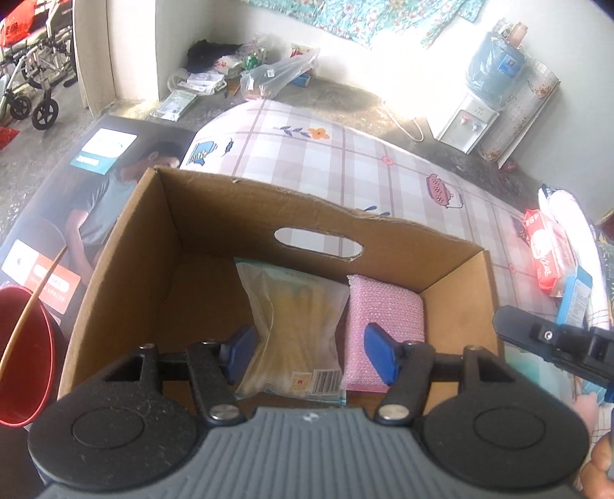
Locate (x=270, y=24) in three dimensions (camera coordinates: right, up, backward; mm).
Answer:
(-224, 1354, -1203)

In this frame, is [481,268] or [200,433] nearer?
[200,433]

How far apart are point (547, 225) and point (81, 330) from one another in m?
0.667

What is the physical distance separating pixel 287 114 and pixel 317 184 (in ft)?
0.552

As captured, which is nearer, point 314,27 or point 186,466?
point 186,466

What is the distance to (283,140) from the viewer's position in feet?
1.306

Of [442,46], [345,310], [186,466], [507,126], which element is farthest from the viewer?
[507,126]

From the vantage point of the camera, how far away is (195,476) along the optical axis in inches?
1.51

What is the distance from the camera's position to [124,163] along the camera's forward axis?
373 mm

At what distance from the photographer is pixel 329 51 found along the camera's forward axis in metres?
1.332

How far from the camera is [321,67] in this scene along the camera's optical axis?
1434 mm

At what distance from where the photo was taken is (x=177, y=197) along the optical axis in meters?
0.206

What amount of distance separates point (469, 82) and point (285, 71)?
979 mm

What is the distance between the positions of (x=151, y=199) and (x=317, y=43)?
165.2 cm

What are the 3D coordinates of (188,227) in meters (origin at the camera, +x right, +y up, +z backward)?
(-0.110, 0.032, -0.242)

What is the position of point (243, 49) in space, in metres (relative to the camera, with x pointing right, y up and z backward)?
(-0.364, 1.172, -1.225)

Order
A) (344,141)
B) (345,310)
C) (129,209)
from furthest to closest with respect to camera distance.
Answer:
(344,141)
(345,310)
(129,209)

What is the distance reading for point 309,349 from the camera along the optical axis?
228mm

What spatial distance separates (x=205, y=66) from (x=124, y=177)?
50.06 inches

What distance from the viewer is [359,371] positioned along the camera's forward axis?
0.231 meters

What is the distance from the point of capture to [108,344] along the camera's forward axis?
5.77 inches

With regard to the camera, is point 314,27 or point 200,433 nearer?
point 200,433

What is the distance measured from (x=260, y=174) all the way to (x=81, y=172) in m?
0.320
